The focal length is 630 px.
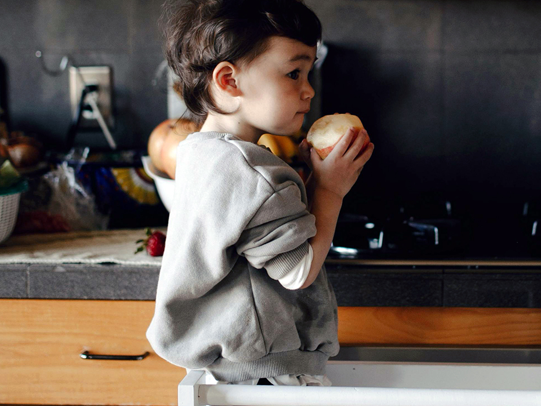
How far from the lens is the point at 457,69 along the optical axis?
59.6 inches

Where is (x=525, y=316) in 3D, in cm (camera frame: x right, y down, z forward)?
(43, 19, 104)

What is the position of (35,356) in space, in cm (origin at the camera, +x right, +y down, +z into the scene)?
(-41, 27, 113)

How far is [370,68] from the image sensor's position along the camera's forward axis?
1538 mm

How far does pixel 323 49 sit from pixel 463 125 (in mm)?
390

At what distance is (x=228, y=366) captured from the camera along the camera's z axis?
32.4 inches

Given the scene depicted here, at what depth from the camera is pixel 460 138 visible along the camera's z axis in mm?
1532

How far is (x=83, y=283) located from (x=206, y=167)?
1.52 ft

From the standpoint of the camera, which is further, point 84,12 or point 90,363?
point 84,12

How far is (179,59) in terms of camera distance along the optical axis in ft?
2.86

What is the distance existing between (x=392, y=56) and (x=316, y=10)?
217 millimetres

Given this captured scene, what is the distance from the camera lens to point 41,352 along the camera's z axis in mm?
1125

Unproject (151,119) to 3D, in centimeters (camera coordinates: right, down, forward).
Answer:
(-30, -21, 162)

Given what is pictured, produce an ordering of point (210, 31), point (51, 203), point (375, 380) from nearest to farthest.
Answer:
point (210, 31), point (375, 380), point (51, 203)

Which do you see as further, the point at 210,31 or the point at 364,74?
the point at 364,74

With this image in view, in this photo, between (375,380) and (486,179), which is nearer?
(375,380)

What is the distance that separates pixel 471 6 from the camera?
1.50m

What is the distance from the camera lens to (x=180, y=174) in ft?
2.69

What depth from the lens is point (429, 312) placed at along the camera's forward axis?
106 centimetres

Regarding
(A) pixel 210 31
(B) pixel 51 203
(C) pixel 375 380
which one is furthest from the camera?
(B) pixel 51 203

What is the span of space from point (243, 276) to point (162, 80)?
921mm

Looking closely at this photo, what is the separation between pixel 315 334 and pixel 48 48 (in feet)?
3.73

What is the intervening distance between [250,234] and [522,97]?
1.03m
